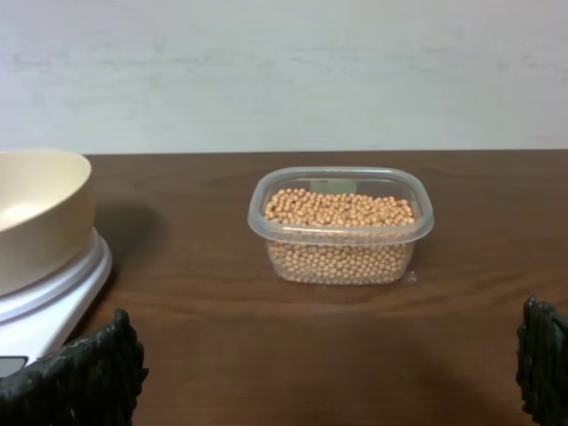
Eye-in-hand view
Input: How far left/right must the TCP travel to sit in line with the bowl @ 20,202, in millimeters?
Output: 291 millimeters to the left
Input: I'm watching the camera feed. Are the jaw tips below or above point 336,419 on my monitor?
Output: Above
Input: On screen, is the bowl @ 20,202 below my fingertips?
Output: No
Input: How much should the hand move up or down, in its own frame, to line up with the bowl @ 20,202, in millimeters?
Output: 74 millimeters down
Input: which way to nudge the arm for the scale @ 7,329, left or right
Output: Left
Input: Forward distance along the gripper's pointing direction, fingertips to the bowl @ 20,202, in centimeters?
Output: Approx. 26.3 centimeters
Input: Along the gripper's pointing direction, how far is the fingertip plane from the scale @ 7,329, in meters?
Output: Approx. 0.145 meters
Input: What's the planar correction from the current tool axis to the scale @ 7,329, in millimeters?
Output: 231 millimeters to the left, then 124 millimeters down
